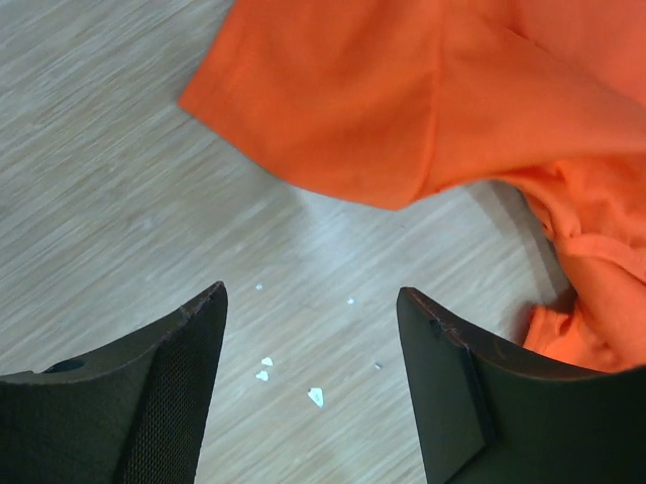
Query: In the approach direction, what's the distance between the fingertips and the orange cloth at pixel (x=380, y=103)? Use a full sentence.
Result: The forward distance from the fingertips along the tool axis to the orange cloth at pixel (x=380, y=103) is 0.096 meters.
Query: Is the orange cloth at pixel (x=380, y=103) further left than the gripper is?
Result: no
